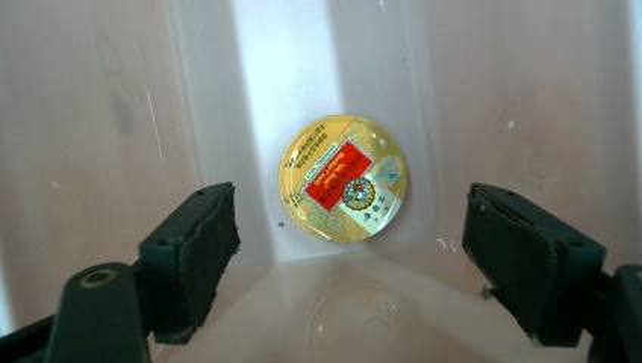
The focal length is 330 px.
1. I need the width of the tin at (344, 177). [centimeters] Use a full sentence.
The width of the tin at (344, 177) is 6.8 cm.
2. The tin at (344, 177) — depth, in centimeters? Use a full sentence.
The tin at (344, 177) lies at roughly 17.7 cm from the camera.
